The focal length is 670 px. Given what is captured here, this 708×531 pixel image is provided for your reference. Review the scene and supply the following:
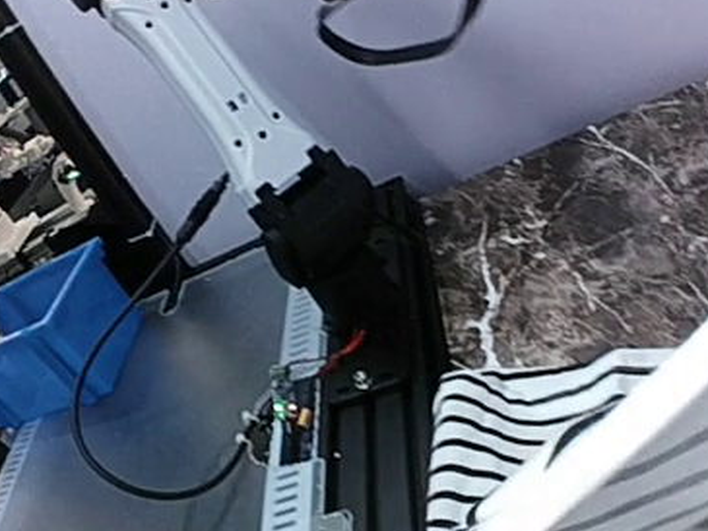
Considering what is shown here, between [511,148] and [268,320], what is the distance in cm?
30.7

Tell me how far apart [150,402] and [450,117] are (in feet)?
1.357

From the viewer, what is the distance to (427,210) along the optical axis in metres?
0.656

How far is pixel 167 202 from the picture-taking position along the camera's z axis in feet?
2.428

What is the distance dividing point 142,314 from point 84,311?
0.102 m

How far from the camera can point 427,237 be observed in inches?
24.28

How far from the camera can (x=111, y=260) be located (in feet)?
2.456

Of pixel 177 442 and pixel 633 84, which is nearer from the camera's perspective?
pixel 177 442

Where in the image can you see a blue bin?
(45, 340)

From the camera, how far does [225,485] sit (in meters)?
0.480

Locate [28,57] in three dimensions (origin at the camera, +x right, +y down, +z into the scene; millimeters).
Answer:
(-344, -217, 619)

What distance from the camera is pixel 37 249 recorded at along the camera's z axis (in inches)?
45.22

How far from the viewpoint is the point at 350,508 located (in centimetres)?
41.3

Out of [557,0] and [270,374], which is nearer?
[270,374]

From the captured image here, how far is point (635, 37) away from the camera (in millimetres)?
609

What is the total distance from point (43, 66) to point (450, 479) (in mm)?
579

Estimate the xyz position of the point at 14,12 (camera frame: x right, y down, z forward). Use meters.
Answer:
(-0.360, -0.264, 0.605)

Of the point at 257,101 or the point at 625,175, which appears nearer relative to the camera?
the point at 257,101
